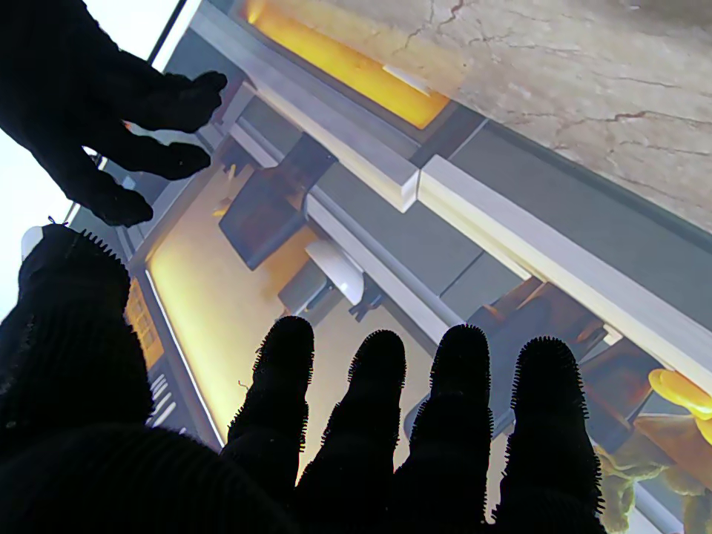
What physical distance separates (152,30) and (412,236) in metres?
0.95

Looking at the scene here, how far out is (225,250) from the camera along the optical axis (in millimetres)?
794

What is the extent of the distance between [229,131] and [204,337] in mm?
460

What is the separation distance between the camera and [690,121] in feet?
1.04

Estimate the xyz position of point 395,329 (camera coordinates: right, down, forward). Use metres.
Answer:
(0.055, 0.089, 0.571)

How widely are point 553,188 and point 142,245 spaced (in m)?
0.87

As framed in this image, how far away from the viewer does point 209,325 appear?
0.76m

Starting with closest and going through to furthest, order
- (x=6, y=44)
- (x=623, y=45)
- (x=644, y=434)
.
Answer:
(x=6, y=44) → (x=623, y=45) → (x=644, y=434)

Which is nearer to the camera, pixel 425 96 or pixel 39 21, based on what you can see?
pixel 39 21

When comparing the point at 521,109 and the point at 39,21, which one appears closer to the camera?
the point at 39,21

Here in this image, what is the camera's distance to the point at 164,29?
106.2 centimetres

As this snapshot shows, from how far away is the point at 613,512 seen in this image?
406 mm

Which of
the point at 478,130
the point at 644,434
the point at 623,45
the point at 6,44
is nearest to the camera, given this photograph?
the point at 6,44

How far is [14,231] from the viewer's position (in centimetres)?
118.6

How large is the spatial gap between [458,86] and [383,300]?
1.053 ft

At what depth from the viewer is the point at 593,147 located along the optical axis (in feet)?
1.52

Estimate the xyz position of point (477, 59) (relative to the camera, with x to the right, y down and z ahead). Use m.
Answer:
(0.136, -0.234, 0.473)

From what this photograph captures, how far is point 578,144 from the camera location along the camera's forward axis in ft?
1.58

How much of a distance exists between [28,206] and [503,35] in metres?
1.36

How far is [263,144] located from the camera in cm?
83.0

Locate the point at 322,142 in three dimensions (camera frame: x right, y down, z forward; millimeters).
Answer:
(-62, -227, 750)

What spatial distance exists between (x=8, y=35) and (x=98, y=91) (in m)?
0.05

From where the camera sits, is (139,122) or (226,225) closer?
(139,122)
